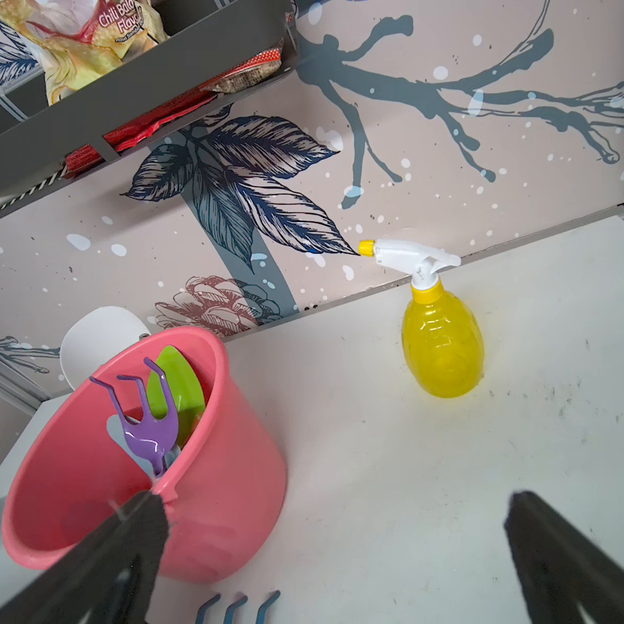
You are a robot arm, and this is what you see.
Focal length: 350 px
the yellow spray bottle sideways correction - Right: 10.3 cm.
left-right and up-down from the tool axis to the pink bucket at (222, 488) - Left: 10.0 cm and down: 17.4 cm.
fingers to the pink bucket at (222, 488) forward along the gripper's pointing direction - 14.1 cm.
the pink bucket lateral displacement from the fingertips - Left: 10.0 cm.
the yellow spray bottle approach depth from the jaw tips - 24.6 cm.
